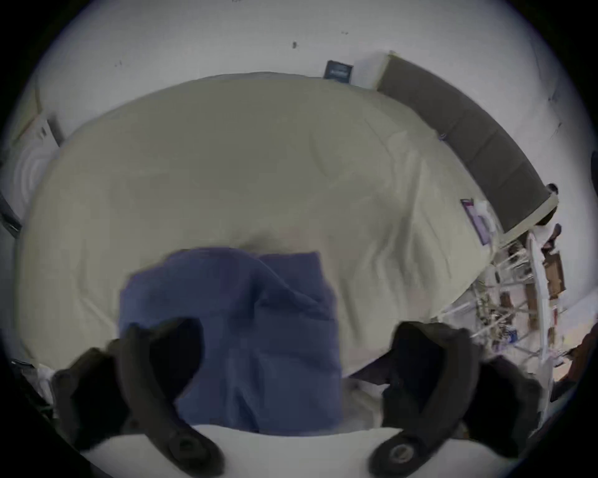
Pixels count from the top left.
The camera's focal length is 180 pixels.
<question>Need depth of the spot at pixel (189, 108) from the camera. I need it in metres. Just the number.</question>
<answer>0.32</answer>
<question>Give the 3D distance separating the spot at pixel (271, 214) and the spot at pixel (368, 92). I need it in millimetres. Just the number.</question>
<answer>957</answer>
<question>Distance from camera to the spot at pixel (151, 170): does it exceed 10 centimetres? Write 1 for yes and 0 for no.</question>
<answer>1</answer>
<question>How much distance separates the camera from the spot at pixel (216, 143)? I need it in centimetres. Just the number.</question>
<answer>26</answer>
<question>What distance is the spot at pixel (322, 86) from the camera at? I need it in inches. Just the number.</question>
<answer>22</answer>
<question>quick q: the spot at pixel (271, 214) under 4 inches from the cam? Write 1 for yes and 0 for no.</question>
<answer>0</answer>
